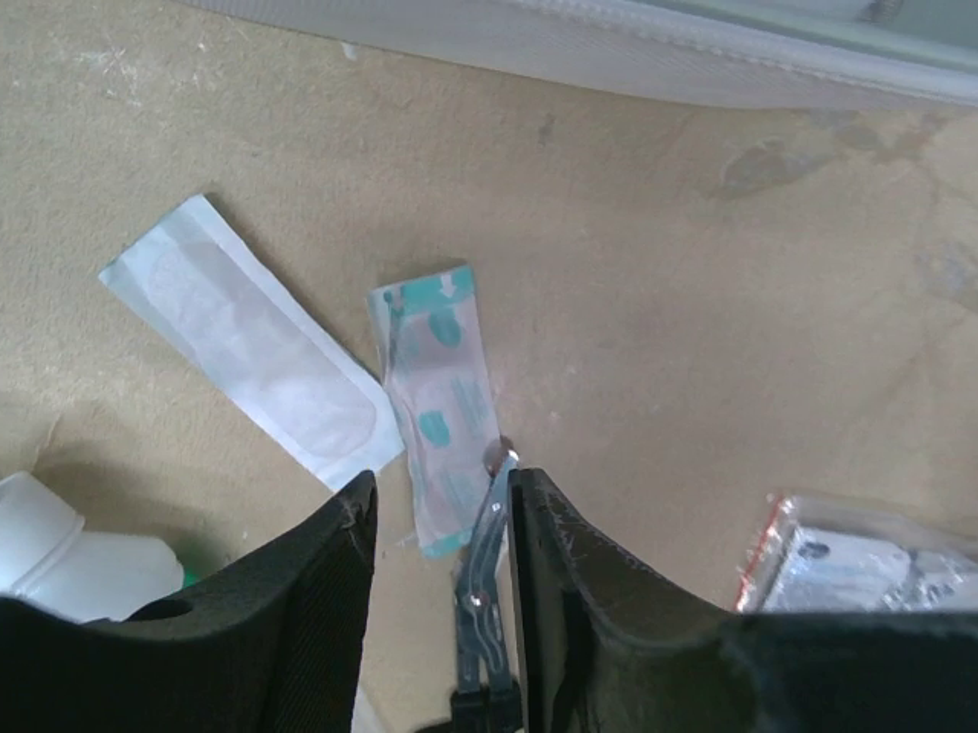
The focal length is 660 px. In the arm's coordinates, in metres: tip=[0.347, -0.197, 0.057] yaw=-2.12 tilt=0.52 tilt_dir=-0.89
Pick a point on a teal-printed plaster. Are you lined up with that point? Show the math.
Teal-printed plaster: pixel (439, 397)
Where the gripper would land: (434, 411)
Offset right in the picture ≈ 0.002 m
Offset up in the picture ≈ 0.003 m
Picture right, in the arm's axes = (cos(yaw), sin(yaw)) = (cos(-2.12), sin(-2.12)) = (-0.522, -0.853)
Picture up, in the arm's axes = (-sin(yaw), cos(yaw)) = (0.853, -0.522)
Move = offset right × picture right + offset up × picture up = 0.002 × (-0.522, -0.853) + 0.003 × (0.853, -0.522) = (0.002, -0.003) m
Target = tip + move = (0.347, -0.197) + (0.002, -0.003) = (0.349, -0.200) m
Distance to move = √(0.002² + (-0.003)²) = 0.004 m
Lined up (within 0.02 m)? 0.004 < 0.02, so yes
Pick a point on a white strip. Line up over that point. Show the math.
White strip: pixel (251, 351)
Where the gripper would land: (434, 411)
Offset right in the picture ≈ -0.048 m
Offset up in the picture ≈ 0.020 m
Picture right, in the arm's axes = (cos(yaw), sin(yaw)) = (cos(-2.12), sin(-2.12)) = (-0.522, -0.853)
Picture up, in the arm's axes = (-sin(yaw), cos(yaw)) = (0.853, -0.522)
Move = offset right × picture right + offset up × picture up = -0.048 × (-0.522, -0.853) + 0.020 × (0.853, -0.522) = (0.042, 0.031) m
Target = tip + move = (0.347, -0.197) + (0.042, 0.031) = (0.389, -0.166) m
Distance to move = √(0.042² + 0.031²) = 0.052 m
Lined up before the move (within 0.02 m)? 0.052 ≥ 0.02, so no
